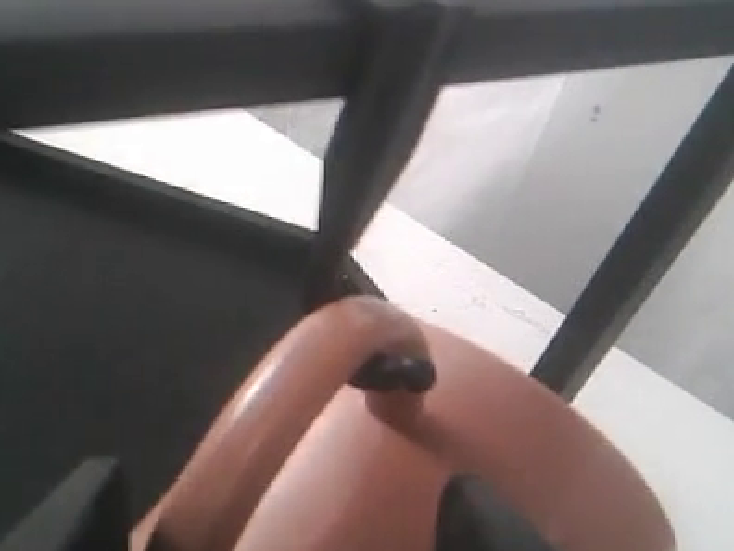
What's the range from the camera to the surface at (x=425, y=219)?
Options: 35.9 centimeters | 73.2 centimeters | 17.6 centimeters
73.2 centimeters
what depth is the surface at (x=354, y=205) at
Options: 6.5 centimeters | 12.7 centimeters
12.7 centimeters
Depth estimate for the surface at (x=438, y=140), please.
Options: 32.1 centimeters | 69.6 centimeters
69.6 centimeters
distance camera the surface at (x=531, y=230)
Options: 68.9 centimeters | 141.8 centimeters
68.9 centimeters
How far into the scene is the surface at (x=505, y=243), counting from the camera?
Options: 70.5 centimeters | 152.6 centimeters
70.5 centimeters
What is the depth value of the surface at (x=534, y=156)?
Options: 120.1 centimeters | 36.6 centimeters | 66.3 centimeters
66.3 centimeters
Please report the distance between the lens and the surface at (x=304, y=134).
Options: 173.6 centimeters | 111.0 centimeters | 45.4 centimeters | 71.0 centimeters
71.0 centimeters
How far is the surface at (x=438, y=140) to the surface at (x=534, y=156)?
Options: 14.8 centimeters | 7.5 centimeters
7.5 centimeters
